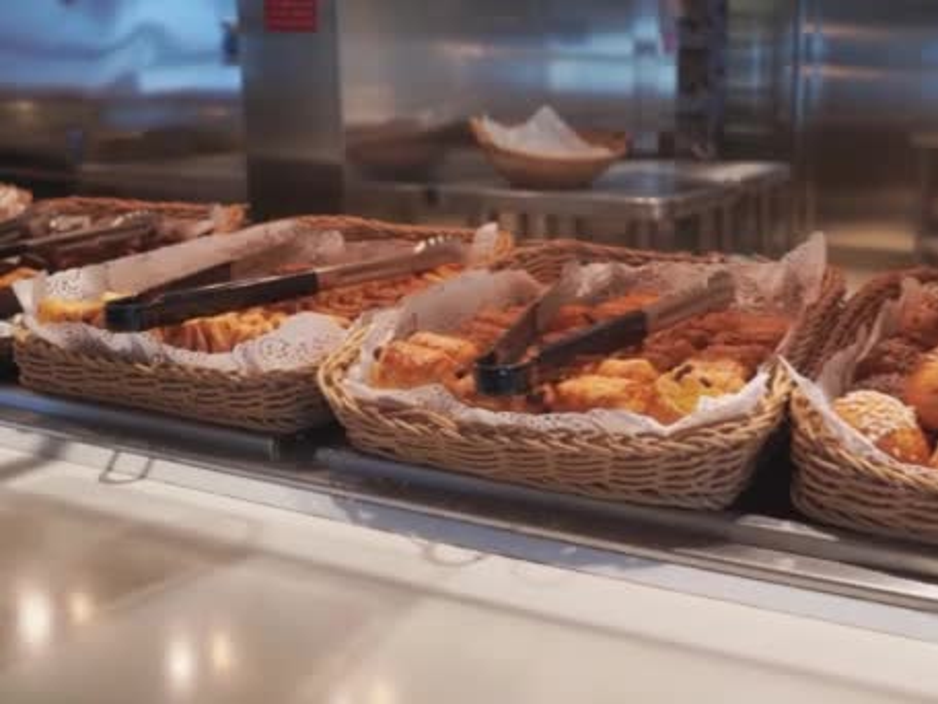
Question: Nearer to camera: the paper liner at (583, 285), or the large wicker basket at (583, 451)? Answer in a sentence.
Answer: Out of the paper liner at (583, 285) and the large wicker basket at (583, 451), closest to the camera is the large wicker basket.

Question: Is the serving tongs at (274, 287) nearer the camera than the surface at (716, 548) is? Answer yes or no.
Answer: No.

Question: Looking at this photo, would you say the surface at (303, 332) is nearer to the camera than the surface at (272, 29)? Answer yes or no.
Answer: Yes.

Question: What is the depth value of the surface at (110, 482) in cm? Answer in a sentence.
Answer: Looking through the camera, the surface at (110, 482) is about 155 centimetres away.

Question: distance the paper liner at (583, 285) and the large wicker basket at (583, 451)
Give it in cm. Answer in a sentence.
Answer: The distance separating the paper liner at (583, 285) and the large wicker basket at (583, 451) is roughly 32 centimetres.

